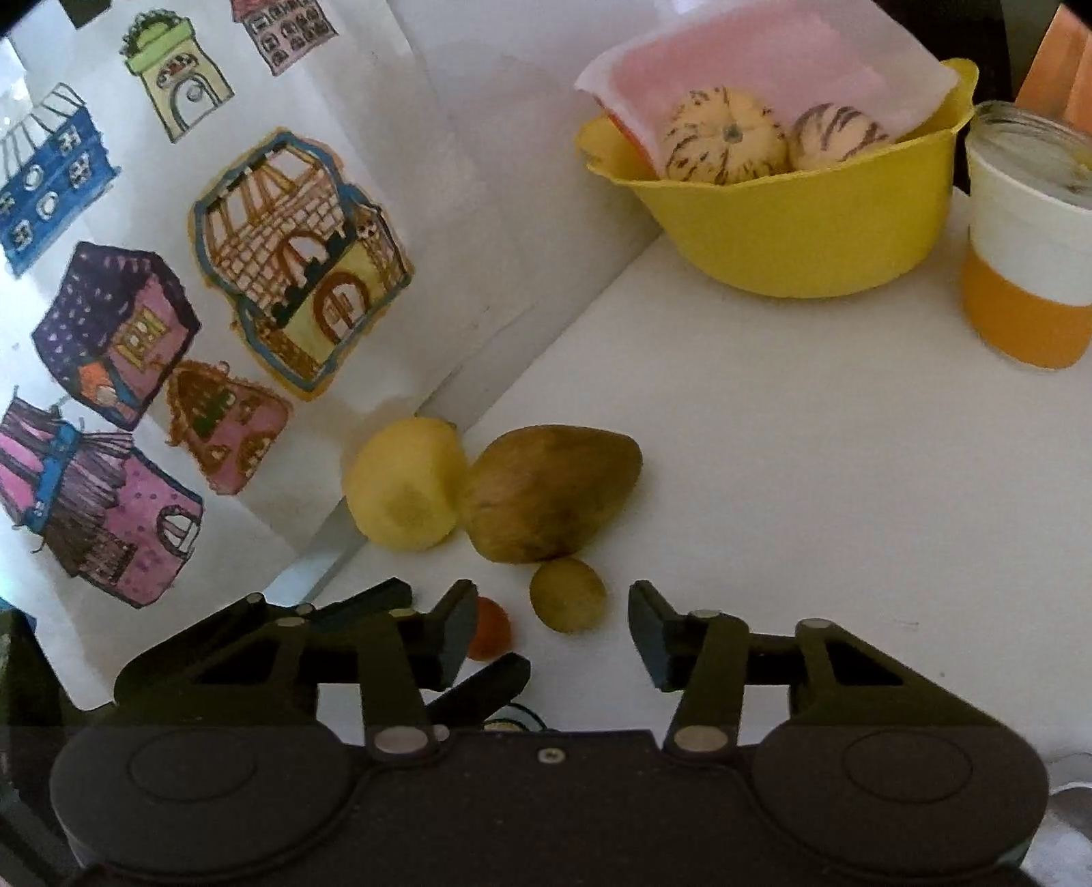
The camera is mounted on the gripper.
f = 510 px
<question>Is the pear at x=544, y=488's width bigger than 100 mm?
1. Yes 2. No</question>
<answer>2. No</answer>
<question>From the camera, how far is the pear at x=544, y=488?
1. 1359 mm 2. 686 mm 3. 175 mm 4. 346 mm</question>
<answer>3. 175 mm</answer>
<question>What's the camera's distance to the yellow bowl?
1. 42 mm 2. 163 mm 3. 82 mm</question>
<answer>2. 163 mm</answer>
